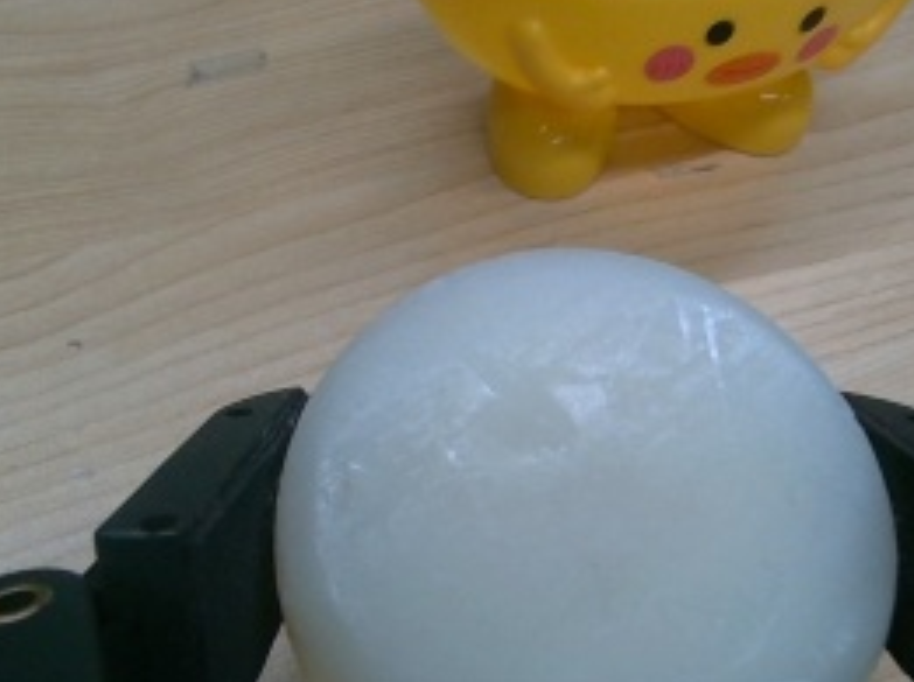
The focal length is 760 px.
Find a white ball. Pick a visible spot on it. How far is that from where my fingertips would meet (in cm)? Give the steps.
Where the fingertips would meet: at (555, 446), depth: about 11.4 cm
White ball: at (590, 561), depth: about 7.0 cm
Ahead = object depth - fingertip depth = 7.0 - 11.4 = -4.4 cm
Right of the fingertips: about 0.0 cm
Down from the fingertips: about 0.8 cm
Total distance = sqrt(ahead^2 + right^2 + down^2) = sqrt((-4.4)^2 + 0.0^2 + 0.8^2) = 4.5 cm
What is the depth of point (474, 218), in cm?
18.3
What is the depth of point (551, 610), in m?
0.069
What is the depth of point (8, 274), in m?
0.165
